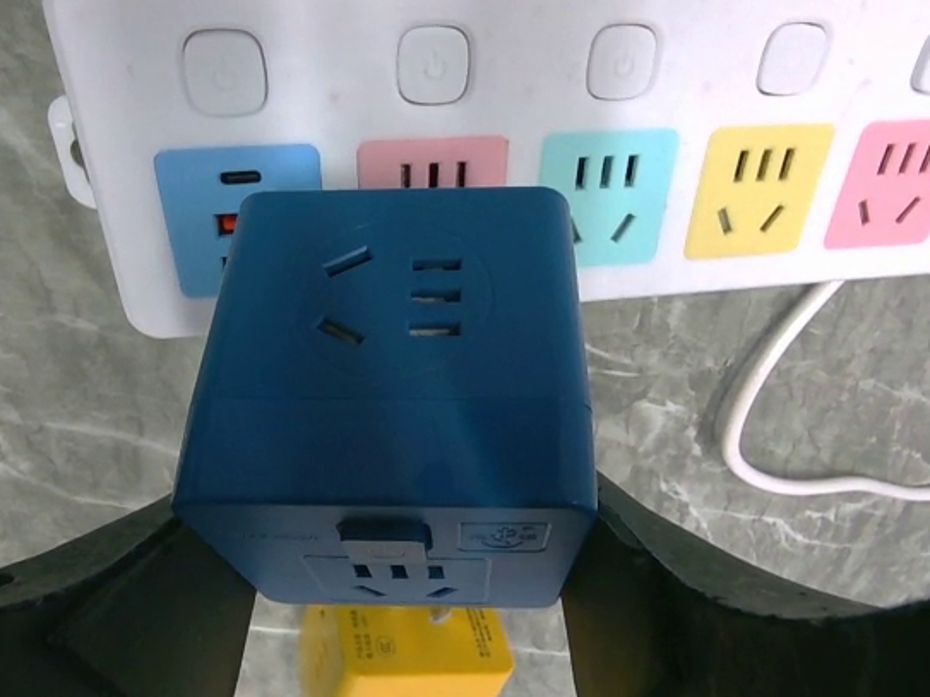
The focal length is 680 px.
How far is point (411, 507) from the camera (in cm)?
9.1
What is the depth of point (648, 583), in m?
0.078
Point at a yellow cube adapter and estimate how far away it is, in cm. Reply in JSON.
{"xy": [403, 684], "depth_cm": 21.1}
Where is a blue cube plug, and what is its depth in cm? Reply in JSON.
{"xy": [387, 440], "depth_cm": 9.5}
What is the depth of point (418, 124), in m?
0.144
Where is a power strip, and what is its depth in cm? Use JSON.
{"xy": [740, 131], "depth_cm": 15.9}
